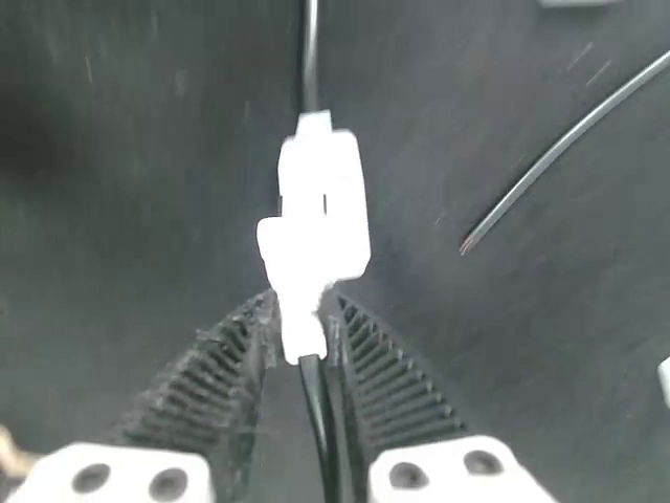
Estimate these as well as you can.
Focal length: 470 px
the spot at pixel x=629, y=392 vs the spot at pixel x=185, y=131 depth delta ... 0.055 m
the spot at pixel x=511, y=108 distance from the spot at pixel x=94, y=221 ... 0.172 m
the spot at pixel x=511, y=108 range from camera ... 0.192 m
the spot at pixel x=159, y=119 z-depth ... 0.180 m
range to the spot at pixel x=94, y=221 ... 0.188 m
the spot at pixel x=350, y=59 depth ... 0.181 m
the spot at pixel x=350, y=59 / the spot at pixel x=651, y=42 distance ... 0.123 m
